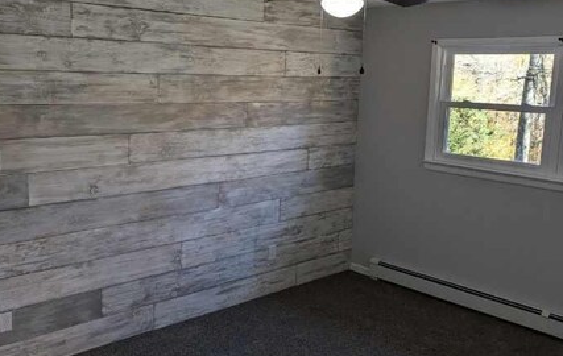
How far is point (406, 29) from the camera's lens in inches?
191

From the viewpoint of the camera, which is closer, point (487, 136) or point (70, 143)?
point (70, 143)

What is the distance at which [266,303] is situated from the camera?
4619 millimetres

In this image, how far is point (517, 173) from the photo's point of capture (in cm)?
439

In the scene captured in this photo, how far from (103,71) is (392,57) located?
2.41 meters

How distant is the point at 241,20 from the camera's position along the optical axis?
166 inches

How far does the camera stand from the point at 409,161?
16.3 ft

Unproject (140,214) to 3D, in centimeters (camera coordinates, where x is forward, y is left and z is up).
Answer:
(385, 89, -23)

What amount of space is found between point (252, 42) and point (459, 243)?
84.3 inches

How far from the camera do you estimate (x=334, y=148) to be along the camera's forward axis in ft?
16.8

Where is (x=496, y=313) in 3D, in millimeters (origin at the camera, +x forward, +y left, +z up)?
(4524, -1536, -970)

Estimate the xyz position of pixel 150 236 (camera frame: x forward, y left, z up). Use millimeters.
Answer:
(3938, 838, -377)

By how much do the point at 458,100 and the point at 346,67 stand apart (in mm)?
926

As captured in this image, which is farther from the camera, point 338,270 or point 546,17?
point 338,270

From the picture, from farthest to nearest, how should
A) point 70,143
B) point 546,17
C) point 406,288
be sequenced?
1. point 406,288
2. point 546,17
3. point 70,143

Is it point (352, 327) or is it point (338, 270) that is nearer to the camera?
point (352, 327)

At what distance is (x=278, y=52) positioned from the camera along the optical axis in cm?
451

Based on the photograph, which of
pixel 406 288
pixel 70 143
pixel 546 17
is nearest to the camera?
pixel 70 143

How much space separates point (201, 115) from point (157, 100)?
359 mm

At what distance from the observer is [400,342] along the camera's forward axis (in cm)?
407

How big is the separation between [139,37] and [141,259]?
54.2 inches

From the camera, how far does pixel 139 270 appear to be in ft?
12.8

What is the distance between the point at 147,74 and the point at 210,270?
4.78 feet
